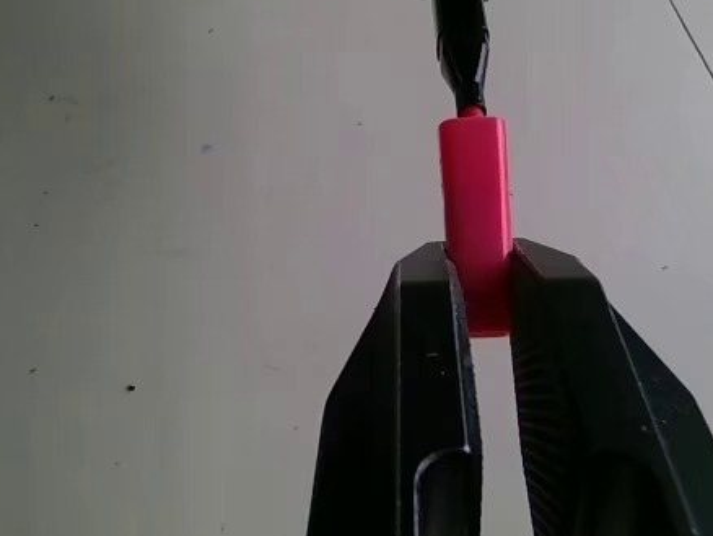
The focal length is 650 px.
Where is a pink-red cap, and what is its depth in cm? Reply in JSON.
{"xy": [476, 206], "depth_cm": 9.7}
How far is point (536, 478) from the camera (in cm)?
7.5
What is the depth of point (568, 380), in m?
0.065
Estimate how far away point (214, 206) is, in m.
0.195
